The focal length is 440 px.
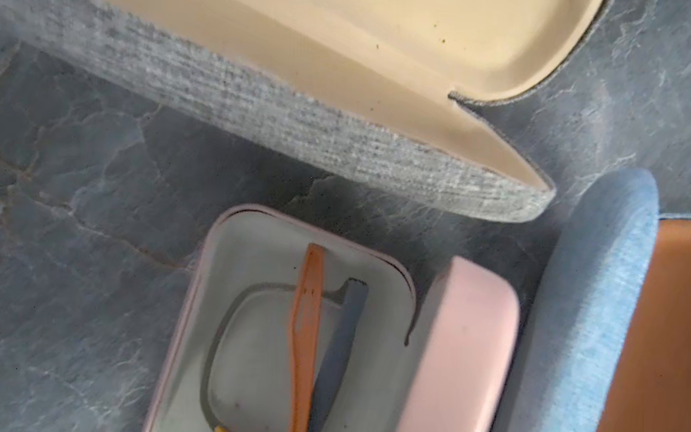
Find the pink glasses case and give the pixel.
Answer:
(255, 247)

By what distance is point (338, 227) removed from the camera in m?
0.148

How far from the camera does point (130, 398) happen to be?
0.131 m

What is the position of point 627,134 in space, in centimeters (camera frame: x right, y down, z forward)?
(11.0, -2.9, 17.4)

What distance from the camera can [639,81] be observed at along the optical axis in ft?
0.576

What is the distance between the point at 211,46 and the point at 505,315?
76mm

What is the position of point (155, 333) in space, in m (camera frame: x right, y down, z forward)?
(-0.058, 0.034, 0.134)

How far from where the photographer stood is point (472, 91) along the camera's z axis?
0.488 feet

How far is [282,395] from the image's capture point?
0.141 m

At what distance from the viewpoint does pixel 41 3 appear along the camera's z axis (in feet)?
0.284

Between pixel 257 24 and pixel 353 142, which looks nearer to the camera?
pixel 353 142

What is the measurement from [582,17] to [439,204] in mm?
70

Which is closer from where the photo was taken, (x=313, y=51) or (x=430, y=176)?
(x=430, y=176)

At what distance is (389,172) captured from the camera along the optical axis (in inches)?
3.94

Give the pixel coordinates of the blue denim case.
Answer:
[674, 395]

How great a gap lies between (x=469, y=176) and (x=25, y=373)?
134mm

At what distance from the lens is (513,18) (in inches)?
5.37
